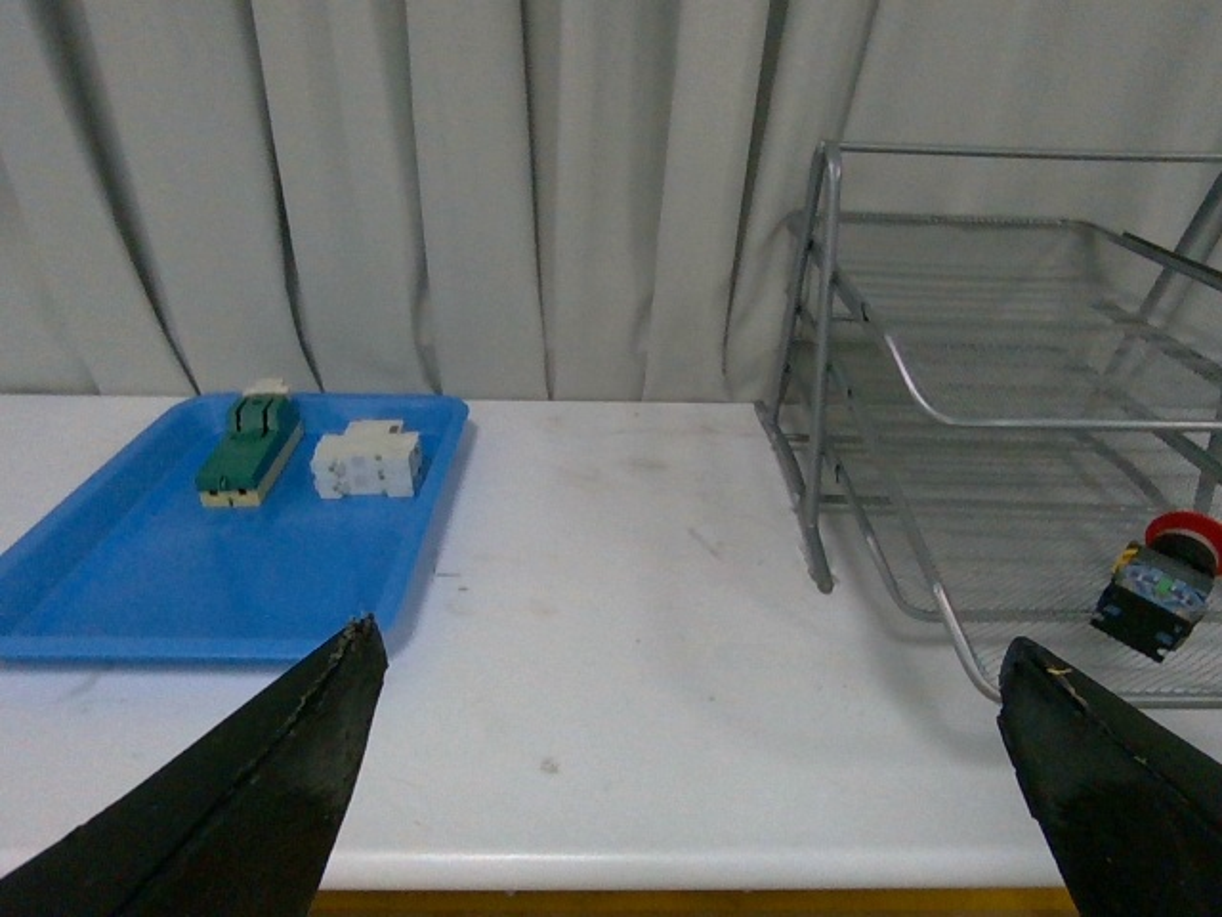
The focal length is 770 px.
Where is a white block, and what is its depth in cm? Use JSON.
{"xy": [365, 465], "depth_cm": 58.5}
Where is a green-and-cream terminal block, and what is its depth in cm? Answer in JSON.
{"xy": [249, 457], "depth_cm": 59.3}
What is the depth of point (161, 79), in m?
0.579
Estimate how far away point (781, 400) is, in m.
0.702
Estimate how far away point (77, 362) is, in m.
0.730
